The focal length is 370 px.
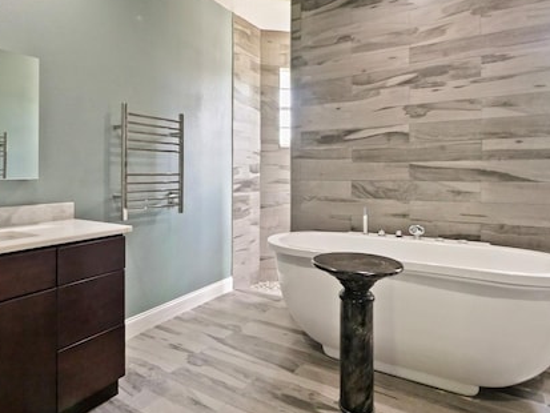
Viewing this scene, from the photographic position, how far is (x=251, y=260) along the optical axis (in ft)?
13.2

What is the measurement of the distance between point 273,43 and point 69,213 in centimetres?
295

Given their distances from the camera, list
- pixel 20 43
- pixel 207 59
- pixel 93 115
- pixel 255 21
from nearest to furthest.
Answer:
pixel 20 43, pixel 93 115, pixel 207 59, pixel 255 21

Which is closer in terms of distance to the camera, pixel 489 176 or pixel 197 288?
pixel 489 176

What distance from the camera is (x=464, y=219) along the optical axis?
2.86 metres

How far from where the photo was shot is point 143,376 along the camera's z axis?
2.16 metres

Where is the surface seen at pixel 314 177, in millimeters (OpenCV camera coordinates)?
(335, -269, 3350)

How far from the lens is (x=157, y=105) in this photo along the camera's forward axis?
8.95ft

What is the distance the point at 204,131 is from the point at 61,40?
4.64 feet

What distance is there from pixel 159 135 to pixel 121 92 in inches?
17.4

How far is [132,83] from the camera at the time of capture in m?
2.50

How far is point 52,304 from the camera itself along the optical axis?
61.3 inches

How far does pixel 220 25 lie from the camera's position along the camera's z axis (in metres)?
3.33

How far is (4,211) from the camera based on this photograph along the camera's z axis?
5.88 ft

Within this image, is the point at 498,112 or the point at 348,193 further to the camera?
the point at 348,193

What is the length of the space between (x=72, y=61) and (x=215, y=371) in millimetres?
2057

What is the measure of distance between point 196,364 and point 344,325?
107cm

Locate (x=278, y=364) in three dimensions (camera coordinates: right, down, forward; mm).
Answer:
(5, 953, 2390)

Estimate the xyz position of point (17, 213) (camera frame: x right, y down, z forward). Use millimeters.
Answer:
(-1377, 38, 1851)

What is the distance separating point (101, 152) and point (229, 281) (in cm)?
188

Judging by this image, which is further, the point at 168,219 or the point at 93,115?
the point at 168,219

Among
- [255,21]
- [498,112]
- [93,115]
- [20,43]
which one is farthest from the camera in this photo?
[255,21]

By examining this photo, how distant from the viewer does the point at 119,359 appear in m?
1.92
